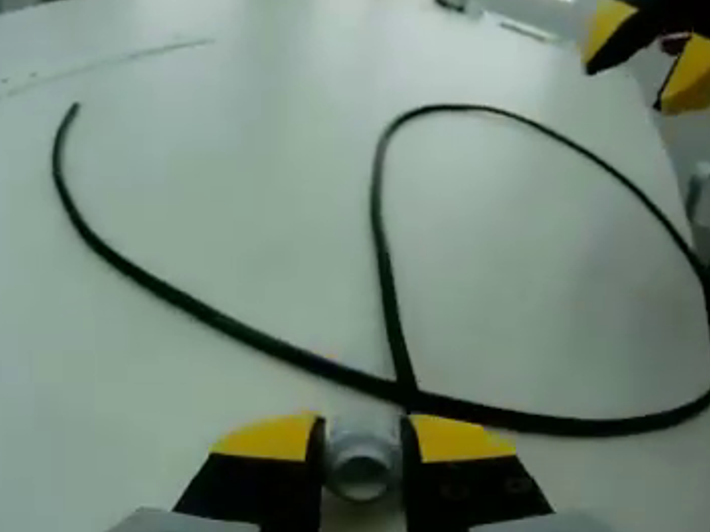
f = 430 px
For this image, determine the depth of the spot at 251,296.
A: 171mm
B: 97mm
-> A
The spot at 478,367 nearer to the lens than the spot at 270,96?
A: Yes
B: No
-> A
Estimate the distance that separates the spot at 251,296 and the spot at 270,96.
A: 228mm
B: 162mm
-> A
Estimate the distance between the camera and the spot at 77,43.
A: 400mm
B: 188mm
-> A
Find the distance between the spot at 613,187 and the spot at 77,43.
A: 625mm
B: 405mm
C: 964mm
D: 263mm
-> A
